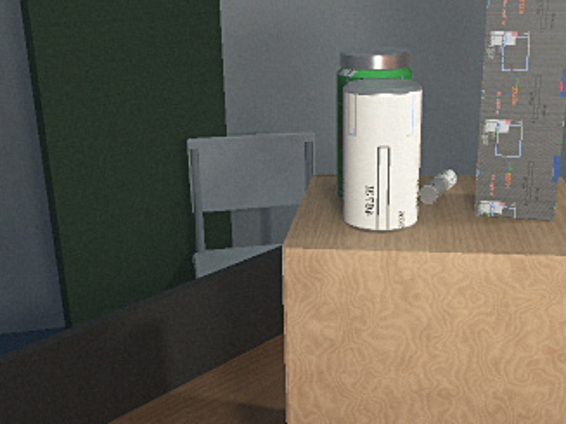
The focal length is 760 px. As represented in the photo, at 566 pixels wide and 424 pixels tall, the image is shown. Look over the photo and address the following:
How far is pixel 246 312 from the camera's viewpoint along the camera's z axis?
118.4cm

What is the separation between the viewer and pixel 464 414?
0.640m

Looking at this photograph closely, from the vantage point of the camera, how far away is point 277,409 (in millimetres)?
1042

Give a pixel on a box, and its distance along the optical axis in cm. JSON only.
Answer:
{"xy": [525, 89], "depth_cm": 64.1}

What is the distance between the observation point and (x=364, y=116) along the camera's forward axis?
61.9 centimetres

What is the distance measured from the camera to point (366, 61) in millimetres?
675

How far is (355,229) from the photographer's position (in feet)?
2.161

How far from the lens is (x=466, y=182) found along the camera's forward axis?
79.2 centimetres

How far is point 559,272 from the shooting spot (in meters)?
0.590

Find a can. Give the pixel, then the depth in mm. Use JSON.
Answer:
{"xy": [381, 154], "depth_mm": 624}
